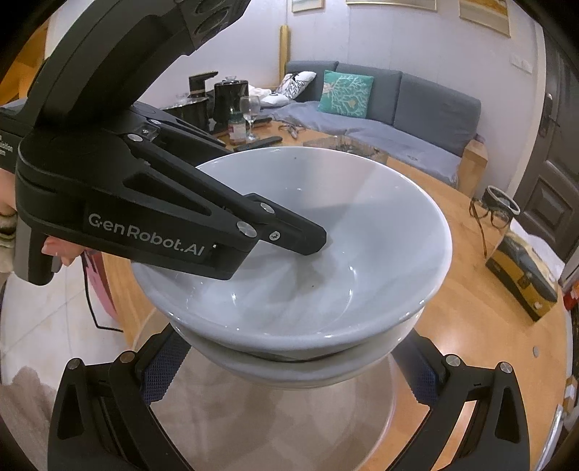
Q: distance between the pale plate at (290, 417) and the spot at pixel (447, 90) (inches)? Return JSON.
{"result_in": 68.7}
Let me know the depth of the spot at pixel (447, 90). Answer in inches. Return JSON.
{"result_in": 36.0}
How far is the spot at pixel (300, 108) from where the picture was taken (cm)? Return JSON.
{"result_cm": 142.7}
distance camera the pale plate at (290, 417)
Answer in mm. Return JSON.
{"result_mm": 133}
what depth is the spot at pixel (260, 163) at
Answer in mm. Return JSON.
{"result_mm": 121}
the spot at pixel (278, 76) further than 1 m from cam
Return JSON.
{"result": true}
